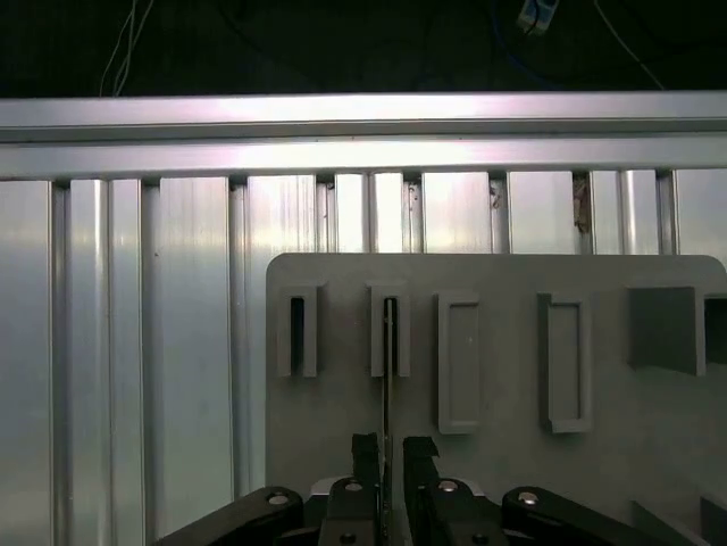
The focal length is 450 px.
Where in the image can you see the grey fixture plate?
[511, 479]

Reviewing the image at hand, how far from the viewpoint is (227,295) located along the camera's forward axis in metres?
0.203

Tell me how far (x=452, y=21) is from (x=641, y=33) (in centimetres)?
46.1

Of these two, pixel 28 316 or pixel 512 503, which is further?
pixel 28 316

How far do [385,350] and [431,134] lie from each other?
10.4 centimetres

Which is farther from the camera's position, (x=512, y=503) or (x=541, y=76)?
(x=541, y=76)

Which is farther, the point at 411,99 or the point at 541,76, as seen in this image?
the point at 541,76

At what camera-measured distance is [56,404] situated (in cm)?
19.9

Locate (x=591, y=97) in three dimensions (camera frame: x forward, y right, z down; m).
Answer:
(0.211, 0.108, -0.086)

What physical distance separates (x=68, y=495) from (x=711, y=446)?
0.288 m

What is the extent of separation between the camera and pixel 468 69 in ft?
3.465

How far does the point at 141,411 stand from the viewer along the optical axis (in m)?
0.200

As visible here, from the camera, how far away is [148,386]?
0.664 ft

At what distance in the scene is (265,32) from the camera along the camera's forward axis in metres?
1.046

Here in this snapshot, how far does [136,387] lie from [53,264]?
68mm

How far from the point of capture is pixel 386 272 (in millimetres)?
198

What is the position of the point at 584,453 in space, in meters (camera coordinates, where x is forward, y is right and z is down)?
(0.197, 0.098, 0.077)

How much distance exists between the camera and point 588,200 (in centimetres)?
21.1
